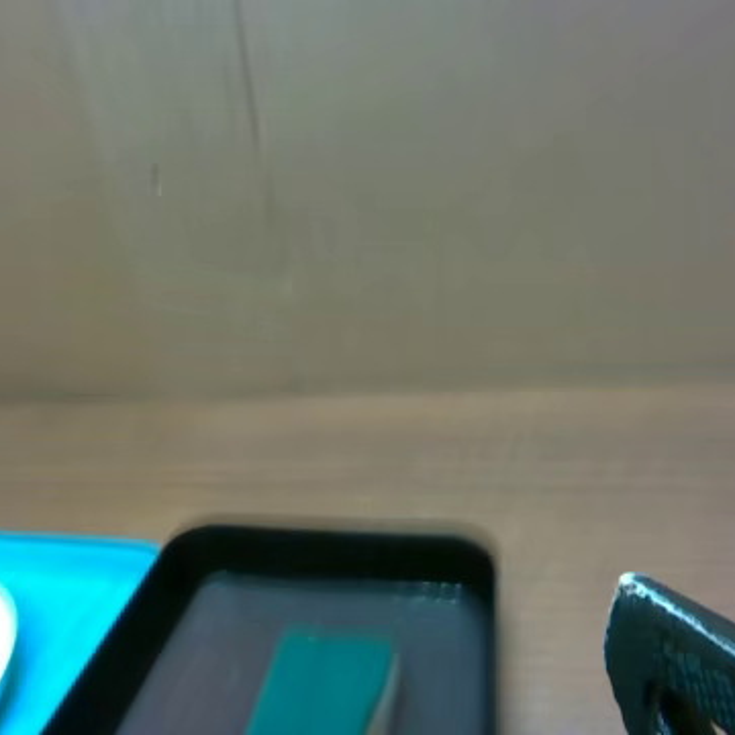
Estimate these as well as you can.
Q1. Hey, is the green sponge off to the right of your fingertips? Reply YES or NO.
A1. YES

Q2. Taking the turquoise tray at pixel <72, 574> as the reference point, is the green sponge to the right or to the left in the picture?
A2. right

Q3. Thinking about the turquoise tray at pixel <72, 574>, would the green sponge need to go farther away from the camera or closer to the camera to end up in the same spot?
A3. farther

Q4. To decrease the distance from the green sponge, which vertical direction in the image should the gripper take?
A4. down

